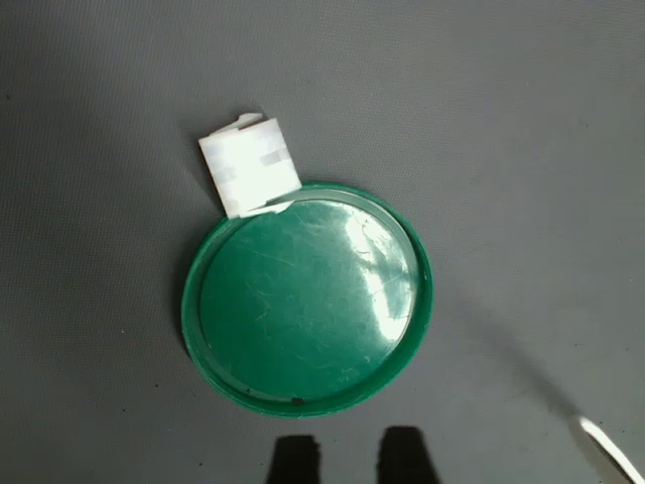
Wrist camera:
- the tiny white plastic terminal block seen at (249, 161) grasp width (centimetres): 2.4
- depth of the tiny white plastic terminal block seen at (249, 161) (centimetres): 18.5
- the round dark-green plastic lid seen at (307, 301) observed depth (centimetres): 21.4
